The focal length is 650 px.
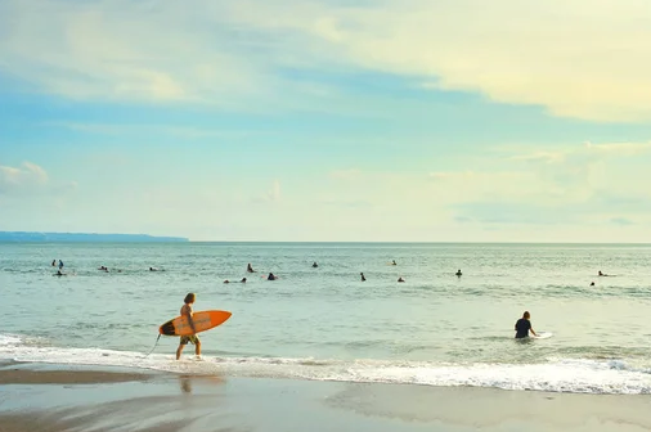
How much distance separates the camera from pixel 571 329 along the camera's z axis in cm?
2679

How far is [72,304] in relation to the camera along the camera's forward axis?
34739 mm

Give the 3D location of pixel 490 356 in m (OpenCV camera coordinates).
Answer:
(4.92, 4.20, 19.36)

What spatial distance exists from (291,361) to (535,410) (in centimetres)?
755

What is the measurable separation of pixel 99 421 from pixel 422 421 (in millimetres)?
5512

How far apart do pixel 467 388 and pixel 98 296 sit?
3162cm

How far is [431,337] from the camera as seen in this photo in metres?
23.8

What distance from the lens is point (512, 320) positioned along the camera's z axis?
98.8 ft

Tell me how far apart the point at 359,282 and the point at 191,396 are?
4677cm

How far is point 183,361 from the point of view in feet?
57.7

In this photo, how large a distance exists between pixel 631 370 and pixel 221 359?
1078 centimetres

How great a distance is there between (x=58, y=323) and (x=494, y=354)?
17473 mm

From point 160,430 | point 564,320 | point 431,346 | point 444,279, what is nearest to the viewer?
point 160,430

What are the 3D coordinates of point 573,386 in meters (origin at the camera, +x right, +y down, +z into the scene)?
(5.35, 3.69, 14.07)

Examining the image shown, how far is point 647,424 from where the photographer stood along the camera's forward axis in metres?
11.1

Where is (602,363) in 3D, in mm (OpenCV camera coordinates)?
(7466, 3974, 17547)

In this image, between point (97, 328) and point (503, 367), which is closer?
point (503, 367)

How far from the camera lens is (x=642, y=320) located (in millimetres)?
30175

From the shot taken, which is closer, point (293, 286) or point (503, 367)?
point (503, 367)

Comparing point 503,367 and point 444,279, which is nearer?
point 503,367

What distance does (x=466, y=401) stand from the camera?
12635mm

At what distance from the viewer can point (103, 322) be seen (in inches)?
1074

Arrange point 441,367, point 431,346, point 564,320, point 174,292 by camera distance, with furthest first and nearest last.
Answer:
point 174,292, point 564,320, point 431,346, point 441,367
